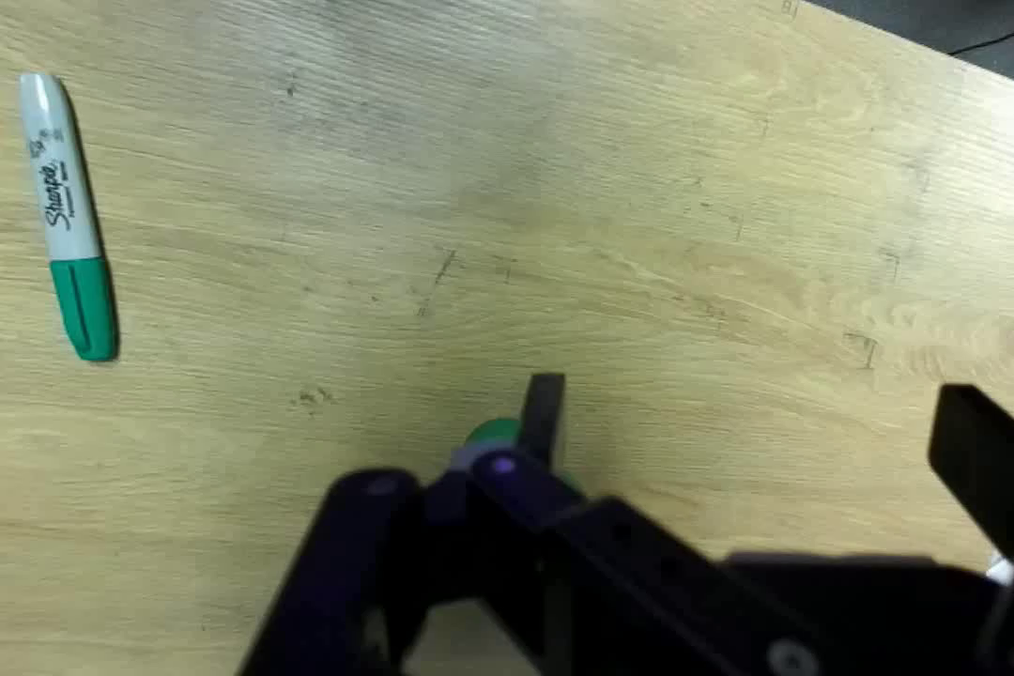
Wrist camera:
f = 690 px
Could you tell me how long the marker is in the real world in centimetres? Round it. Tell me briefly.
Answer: About 14cm, I think.
